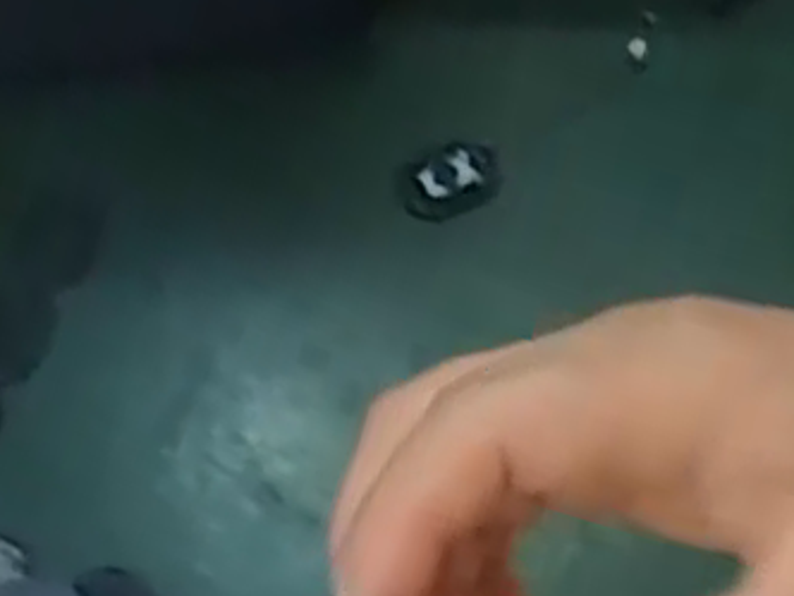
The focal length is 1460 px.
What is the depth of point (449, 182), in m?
0.397
